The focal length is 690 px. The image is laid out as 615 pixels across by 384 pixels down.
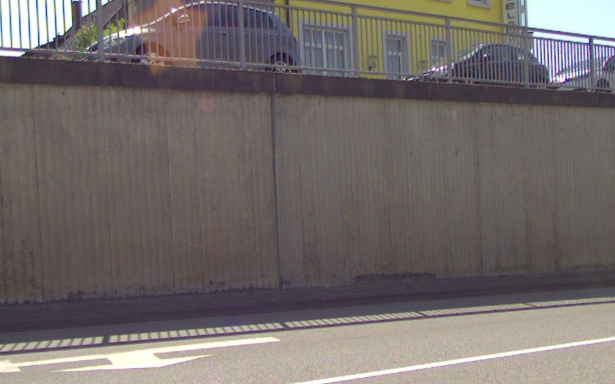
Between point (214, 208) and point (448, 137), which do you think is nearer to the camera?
point (214, 208)

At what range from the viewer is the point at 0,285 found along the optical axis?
8.63m

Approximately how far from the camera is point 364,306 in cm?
1033

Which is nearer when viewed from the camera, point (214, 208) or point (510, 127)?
point (214, 208)

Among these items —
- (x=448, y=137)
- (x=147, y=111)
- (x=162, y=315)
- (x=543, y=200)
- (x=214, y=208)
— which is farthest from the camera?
(x=543, y=200)

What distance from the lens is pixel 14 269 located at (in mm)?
8766

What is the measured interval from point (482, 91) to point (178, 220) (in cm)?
735

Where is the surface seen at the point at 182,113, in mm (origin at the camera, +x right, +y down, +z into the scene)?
(-1931, -1149, 10397)

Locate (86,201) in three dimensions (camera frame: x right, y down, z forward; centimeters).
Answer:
(-312, 12, 940)

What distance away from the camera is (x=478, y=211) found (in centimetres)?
1460

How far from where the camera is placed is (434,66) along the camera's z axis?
14095mm

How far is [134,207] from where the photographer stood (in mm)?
9863

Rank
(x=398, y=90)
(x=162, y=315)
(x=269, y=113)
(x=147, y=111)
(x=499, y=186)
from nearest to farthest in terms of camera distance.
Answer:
(x=162, y=315) → (x=147, y=111) → (x=269, y=113) → (x=398, y=90) → (x=499, y=186)

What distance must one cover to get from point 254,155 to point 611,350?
5786 millimetres

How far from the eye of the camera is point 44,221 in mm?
9013

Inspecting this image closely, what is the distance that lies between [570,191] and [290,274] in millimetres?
8058

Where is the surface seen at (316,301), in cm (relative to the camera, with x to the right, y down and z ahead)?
(11, 160, 1049)

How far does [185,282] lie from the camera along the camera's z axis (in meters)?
10.4

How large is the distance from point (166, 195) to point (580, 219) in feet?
34.9

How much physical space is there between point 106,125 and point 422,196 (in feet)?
21.4

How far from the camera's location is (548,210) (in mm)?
16049

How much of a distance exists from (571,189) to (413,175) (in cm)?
502

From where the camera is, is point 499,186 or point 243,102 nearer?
point 243,102
